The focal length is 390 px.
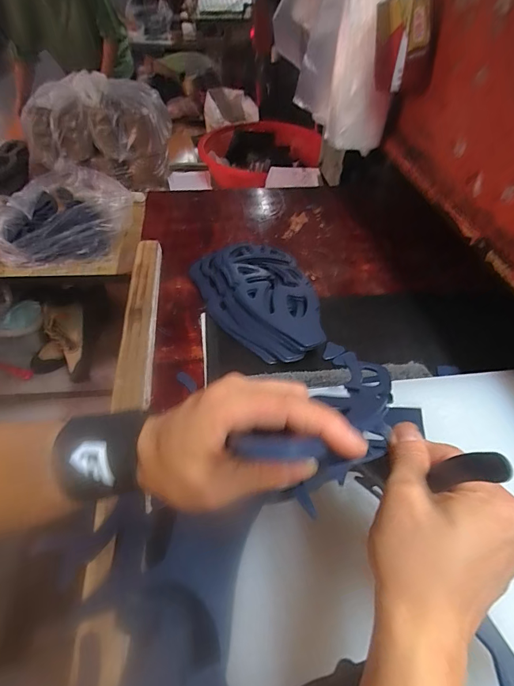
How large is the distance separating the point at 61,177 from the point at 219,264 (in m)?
0.765

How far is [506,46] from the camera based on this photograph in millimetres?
430

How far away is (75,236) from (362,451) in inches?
37.94

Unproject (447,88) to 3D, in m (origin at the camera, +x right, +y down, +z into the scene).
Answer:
(0.260, -0.348, 0.532)

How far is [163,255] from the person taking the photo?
642mm

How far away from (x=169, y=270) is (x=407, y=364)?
376 millimetres

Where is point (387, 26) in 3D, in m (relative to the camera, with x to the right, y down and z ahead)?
(0.178, -0.430, 0.529)

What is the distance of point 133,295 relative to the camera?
52.7 cm

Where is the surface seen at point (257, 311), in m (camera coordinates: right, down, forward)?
(0.000, -0.040, 0.495)

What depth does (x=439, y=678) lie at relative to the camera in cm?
15.3

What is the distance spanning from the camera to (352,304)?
565 mm

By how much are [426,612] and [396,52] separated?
0.651 metres

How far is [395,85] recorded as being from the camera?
561mm

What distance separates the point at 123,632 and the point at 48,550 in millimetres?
89

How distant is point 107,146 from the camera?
44.03 inches

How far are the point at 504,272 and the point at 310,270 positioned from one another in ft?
0.894

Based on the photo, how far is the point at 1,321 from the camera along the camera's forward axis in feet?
4.024

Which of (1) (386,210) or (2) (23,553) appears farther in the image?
(1) (386,210)

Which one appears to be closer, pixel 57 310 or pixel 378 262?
pixel 378 262

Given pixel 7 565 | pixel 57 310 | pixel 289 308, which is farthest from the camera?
pixel 57 310

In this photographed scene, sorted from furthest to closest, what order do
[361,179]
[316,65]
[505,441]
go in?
[361,179]
[316,65]
[505,441]

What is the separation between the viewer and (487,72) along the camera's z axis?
18.19 inches
